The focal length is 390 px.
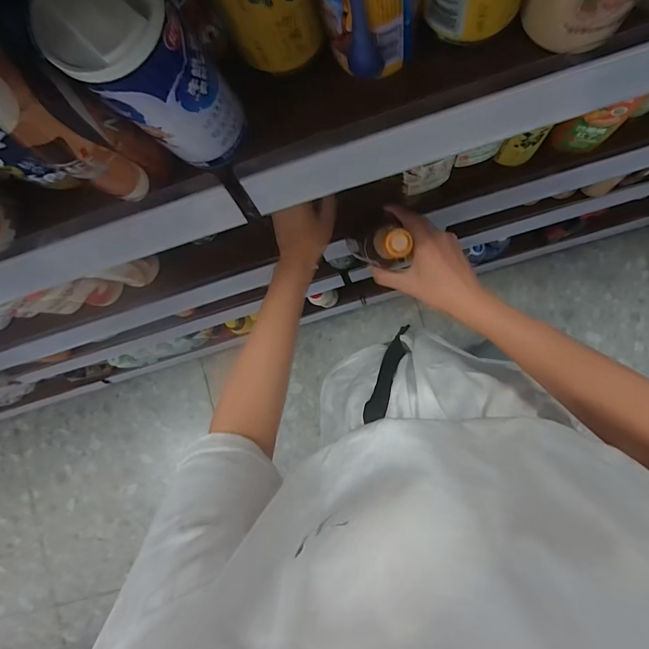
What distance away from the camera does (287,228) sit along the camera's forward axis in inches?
16.78

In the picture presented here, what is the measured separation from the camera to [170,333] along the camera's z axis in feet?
3.84

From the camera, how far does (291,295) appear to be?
0.43 metres

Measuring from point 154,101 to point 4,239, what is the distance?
20.2cm

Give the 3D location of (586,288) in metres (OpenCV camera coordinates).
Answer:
(0.868, -0.120, 1.237)

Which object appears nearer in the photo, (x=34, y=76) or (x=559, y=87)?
(x=34, y=76)

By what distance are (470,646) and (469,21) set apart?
331mm

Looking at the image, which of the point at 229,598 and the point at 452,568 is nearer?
the point at 452,568

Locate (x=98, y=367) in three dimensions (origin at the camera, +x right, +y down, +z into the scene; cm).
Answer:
(-73.1, 13.8, 133.7)

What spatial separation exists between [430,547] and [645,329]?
4.751 ft

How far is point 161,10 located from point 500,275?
1.33 metres

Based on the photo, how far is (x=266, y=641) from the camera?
0.19 meters

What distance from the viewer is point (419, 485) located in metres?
0.23

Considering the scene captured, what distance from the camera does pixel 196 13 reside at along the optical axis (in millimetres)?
255

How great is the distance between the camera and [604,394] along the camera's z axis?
315mm

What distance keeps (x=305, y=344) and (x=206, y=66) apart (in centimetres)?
122.6

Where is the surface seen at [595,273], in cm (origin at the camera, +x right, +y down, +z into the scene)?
(92.6, -17.4, 127.3)

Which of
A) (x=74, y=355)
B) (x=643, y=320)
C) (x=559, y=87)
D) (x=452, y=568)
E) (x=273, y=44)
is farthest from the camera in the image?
(x=643, y=320)

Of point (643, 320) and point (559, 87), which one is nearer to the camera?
point (559, 87)

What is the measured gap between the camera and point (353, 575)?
20.1cm

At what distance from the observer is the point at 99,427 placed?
1706 millimetres

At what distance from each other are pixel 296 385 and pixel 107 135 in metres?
1.27

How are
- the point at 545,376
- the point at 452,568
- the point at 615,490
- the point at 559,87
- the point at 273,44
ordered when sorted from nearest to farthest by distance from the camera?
the point at 452,568, the point at 615,490, the point at 273,44, the point at 559,87, the point at 545,376
